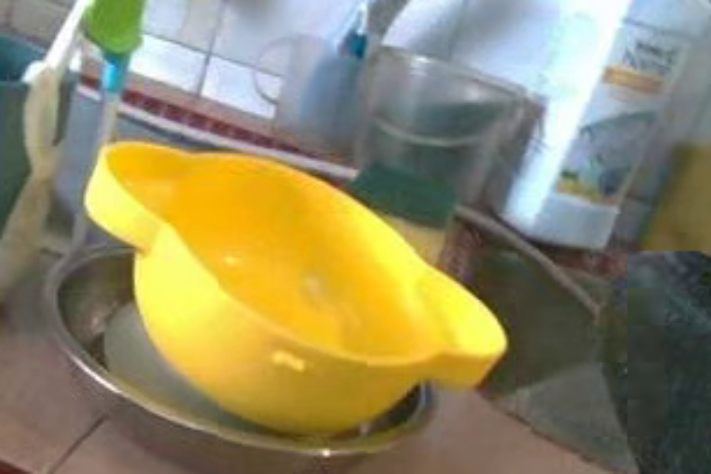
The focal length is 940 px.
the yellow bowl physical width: 4.9 inches
